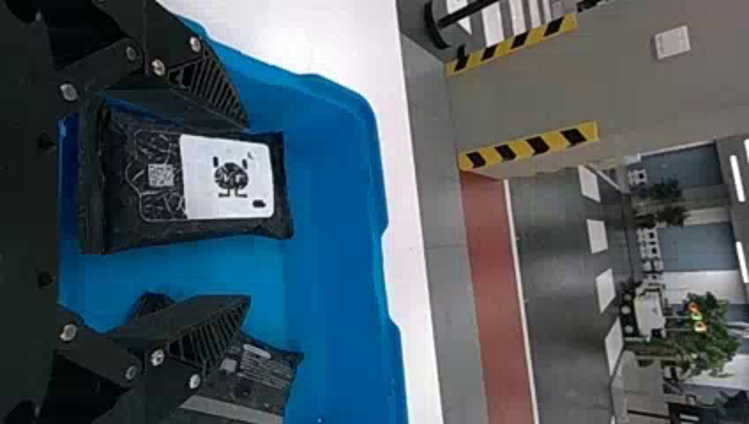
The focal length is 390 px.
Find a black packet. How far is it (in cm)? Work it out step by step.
Pixel: (170, 188)
Edges: (80, 177), (283, 168)
Apparent span = √((283 − 80)² + (177 − 168)²) = 203 px
True span ≈ 12.8 cm
Distance = focal length × true span / apparent span = 390 × 12.8 / 203 = 24.6 cm
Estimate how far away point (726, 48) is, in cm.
164.6
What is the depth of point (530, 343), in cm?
298.1
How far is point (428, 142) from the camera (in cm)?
216.4
